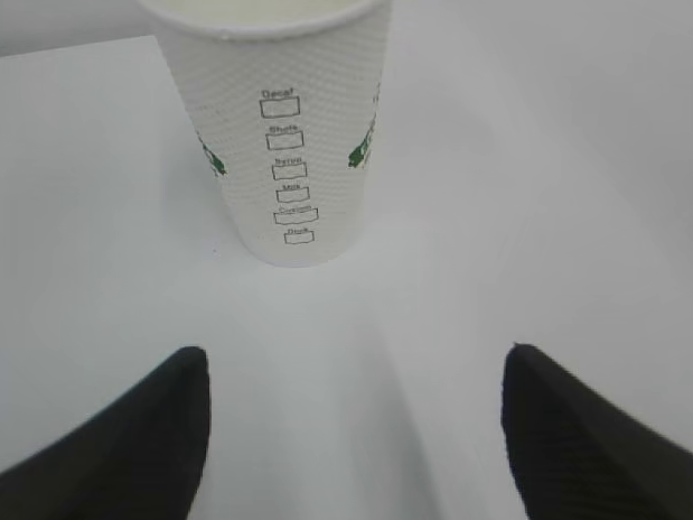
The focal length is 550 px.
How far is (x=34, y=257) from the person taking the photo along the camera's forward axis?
0.250 m

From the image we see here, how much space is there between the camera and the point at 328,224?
8.82 inches

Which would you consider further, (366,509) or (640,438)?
(366,509)

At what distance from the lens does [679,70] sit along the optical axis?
331mm

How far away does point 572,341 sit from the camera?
0.695ft

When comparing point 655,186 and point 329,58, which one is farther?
point 655,186

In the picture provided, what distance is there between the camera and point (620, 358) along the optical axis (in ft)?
0.677

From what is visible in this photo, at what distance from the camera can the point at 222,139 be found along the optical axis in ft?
0.608

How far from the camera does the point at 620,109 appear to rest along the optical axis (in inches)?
12.10

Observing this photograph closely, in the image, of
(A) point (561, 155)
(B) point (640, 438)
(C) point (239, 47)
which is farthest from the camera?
(A) point (561, 155)

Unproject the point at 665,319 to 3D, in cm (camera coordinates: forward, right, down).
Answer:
(21.6, 12.3, 2.3)

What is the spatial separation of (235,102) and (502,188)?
150 mm

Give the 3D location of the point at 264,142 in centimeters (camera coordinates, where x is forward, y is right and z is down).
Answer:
(18.0, -2.7, -3.8)

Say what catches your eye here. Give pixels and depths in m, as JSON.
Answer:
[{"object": "paper cup", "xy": [289, 137], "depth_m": 0.179}]

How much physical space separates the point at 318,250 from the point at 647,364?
0.132 m

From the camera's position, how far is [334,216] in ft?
0.728

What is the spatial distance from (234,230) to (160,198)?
45 mm

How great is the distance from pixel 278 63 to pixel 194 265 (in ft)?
0.385
